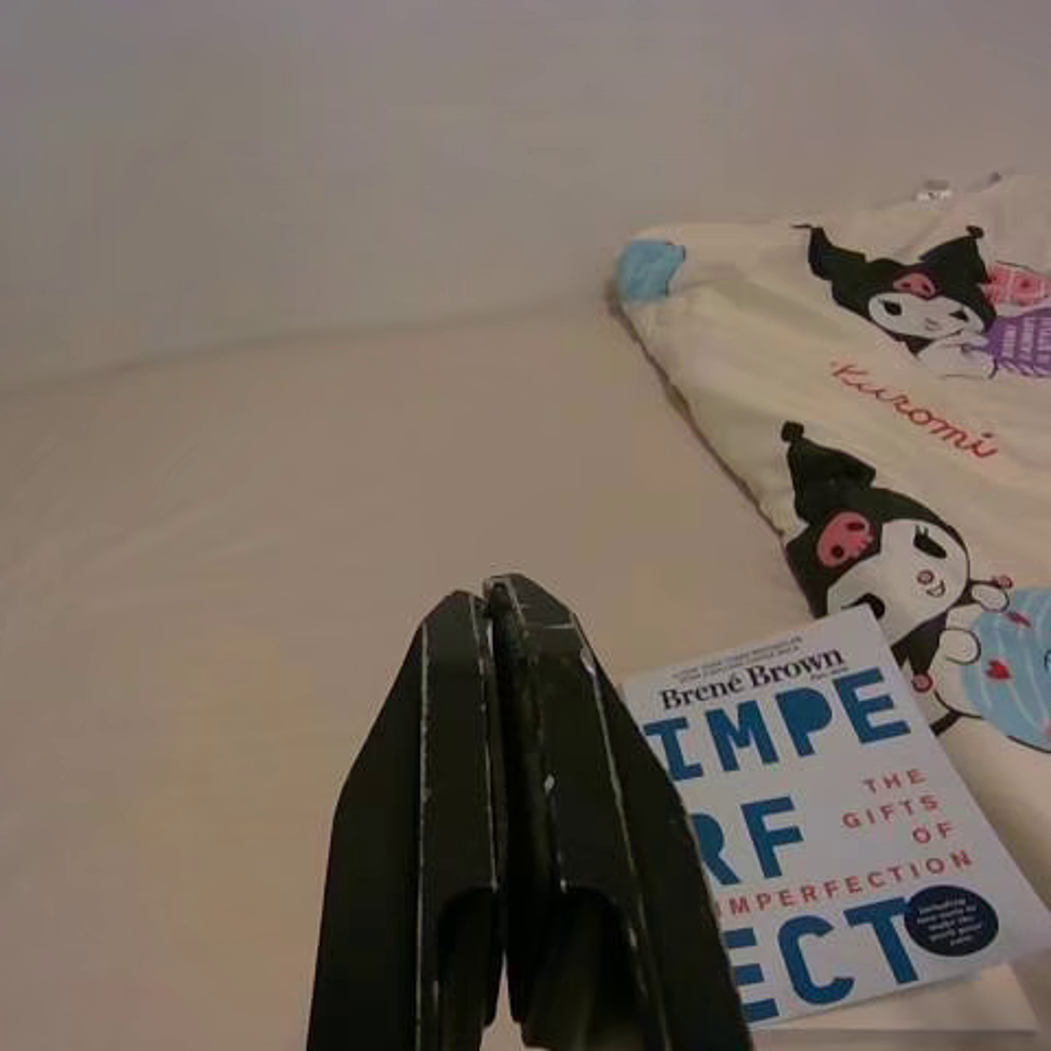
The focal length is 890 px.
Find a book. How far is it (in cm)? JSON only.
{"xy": [861, 874], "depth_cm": 39.2}
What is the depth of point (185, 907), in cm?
44.8
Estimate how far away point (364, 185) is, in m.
0.855
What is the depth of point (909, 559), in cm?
53.5
